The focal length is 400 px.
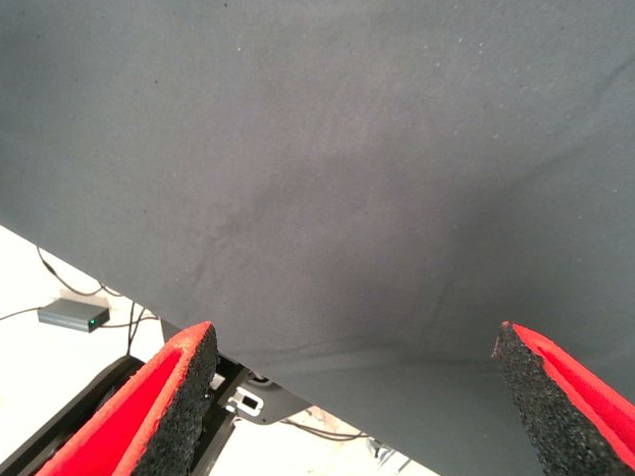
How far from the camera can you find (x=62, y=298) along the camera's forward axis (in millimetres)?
1760

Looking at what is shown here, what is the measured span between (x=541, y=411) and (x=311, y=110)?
0.146 m

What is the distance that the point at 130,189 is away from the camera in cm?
21.4

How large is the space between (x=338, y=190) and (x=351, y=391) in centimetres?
11.4

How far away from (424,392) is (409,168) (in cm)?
12.0

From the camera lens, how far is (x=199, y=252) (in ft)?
0.705

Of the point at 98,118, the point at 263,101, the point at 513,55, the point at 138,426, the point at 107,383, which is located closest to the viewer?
the point at 138,426

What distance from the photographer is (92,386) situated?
0.489 metres

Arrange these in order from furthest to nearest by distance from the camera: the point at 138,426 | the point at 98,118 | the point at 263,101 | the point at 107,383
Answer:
1. the point at 107,383
2. the point at 98,118
3. the point at 263,101
4. the point at 138,426

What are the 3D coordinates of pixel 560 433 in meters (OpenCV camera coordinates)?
(0.046, 0.037, 0.072)

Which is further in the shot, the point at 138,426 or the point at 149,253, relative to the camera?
the point at 149,253

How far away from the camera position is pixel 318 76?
0.175 metres

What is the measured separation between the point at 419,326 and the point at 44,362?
7.167 ft

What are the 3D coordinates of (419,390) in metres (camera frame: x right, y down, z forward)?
(0.055, 0.082, 0.208)

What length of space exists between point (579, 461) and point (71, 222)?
10.01 inches

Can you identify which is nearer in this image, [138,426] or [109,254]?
[138,426]

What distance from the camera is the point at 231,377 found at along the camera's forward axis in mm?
551

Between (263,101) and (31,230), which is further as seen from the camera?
(31,230)

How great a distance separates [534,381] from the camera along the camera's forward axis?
0.266ft

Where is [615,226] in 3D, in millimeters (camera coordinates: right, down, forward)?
(127, -5, 164)

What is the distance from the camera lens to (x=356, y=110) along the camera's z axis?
17.5 cm

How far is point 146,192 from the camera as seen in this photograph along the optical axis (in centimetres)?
21.2

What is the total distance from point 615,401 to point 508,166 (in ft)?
0.392
